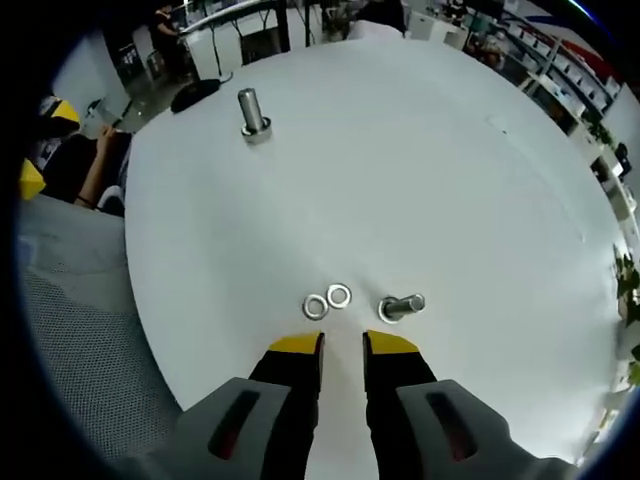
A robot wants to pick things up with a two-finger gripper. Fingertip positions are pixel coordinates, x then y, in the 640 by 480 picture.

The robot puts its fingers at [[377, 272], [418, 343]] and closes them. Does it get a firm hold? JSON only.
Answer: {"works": true}

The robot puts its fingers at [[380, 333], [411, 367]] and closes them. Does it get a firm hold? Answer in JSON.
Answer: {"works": false, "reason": "misses"}

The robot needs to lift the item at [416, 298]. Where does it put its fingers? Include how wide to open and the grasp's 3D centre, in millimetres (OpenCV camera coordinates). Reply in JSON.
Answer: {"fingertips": [[367, 311], [426, 303]], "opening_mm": 39, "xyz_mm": [39, 42, 122]}

